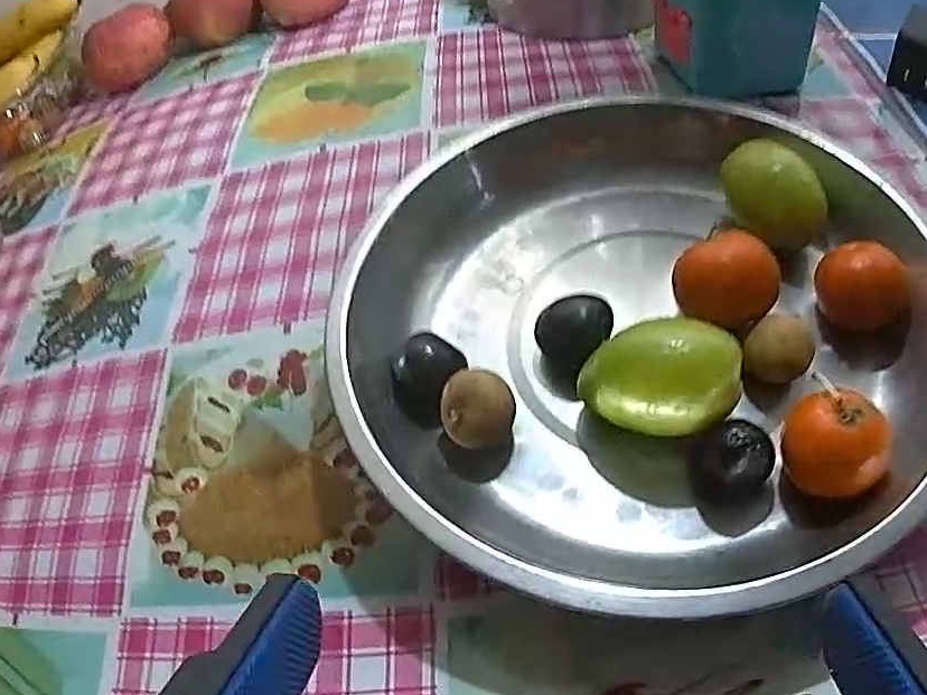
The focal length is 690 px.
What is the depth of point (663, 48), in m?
0.356
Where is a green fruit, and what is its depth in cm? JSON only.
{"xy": [666, 376], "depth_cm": 21.1}
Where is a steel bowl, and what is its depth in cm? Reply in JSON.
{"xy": [548, 204], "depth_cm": 29.6}
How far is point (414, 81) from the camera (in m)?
0.365
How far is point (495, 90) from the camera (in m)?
0.353
